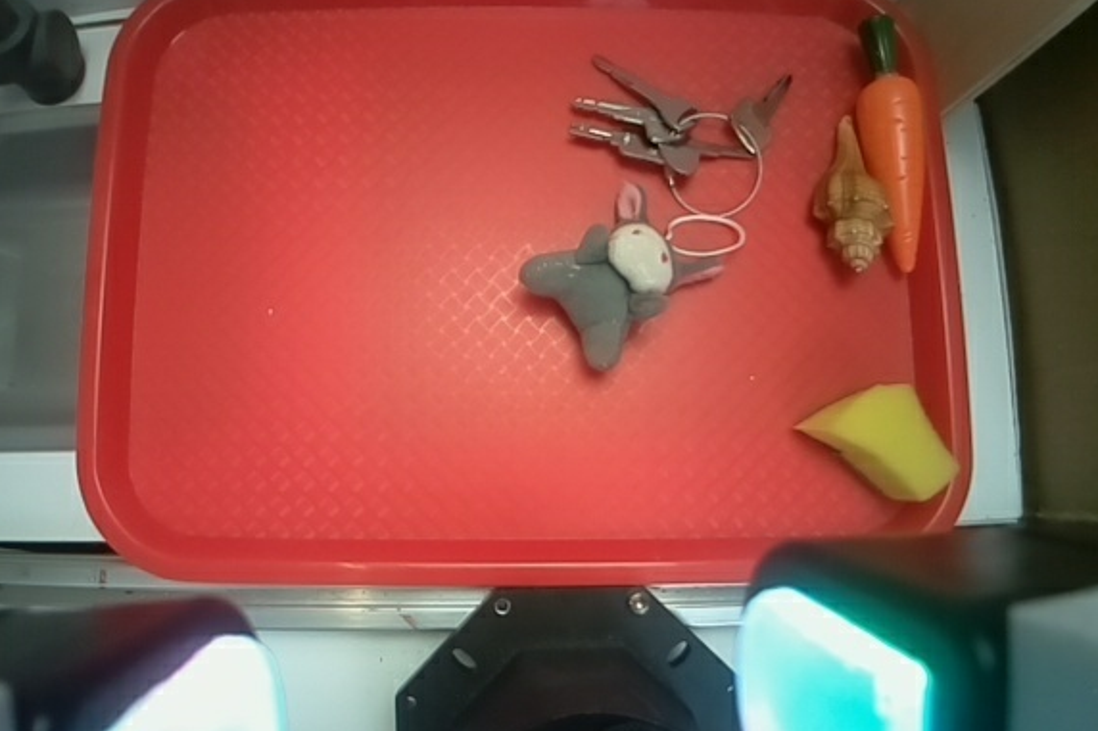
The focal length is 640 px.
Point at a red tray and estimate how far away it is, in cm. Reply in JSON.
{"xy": [317, 423], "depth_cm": 29.8}
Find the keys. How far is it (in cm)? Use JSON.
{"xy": [672, 119], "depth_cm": 30.6}
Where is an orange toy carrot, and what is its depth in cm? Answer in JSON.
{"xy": [891, 131], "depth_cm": 28.9}
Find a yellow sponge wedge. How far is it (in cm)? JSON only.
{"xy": [883, 436], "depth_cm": 26.7}
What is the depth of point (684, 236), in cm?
30.7
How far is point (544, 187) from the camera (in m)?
0.309
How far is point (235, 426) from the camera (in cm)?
29.8
